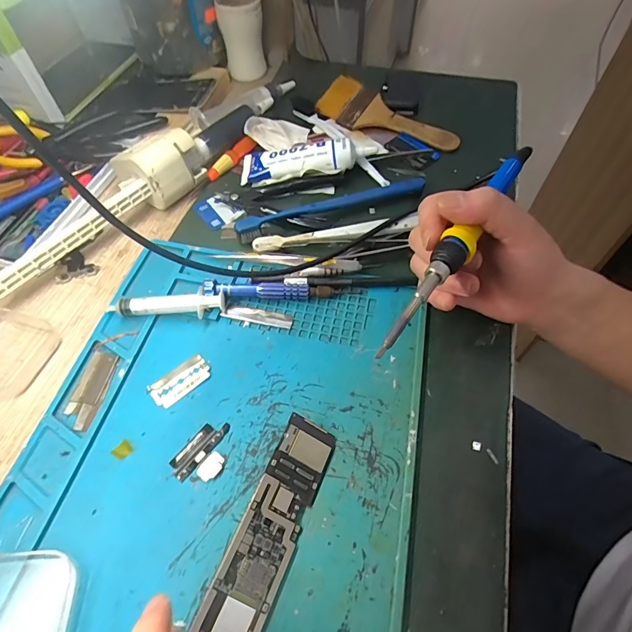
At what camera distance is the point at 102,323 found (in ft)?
1.00

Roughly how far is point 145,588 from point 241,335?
16.3 cm

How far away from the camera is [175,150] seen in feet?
1.20

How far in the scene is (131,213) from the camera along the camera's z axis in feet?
1.27

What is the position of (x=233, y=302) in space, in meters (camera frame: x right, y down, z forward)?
(-0.067, -0.011, 0.324)

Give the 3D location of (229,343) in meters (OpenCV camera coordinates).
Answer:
(-0.065, 0.021, 0.302)

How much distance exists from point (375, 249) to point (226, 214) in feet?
0.49

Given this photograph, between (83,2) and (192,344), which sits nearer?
(192,344)

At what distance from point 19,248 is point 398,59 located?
2013 mm

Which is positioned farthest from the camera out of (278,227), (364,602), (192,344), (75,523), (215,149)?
(215,149)

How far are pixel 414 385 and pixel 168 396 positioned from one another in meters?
0.17

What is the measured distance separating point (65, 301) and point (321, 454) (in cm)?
24.8

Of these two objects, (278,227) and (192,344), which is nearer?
(192,344)

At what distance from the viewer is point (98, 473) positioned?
25.1 cm

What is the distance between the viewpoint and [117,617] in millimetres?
212

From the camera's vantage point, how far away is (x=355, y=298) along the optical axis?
32.2 cm

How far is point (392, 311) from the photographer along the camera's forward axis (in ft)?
1.03

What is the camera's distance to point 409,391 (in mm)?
278

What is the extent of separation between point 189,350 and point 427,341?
6.94 inches

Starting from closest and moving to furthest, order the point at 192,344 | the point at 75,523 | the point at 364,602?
the point at 364,602
the point at 75,523
the point at 192,344

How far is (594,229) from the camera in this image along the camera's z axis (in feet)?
2.96

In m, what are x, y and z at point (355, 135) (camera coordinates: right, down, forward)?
(0.043, -0.195, 0.434)

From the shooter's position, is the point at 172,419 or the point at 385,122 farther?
the point at 385,122
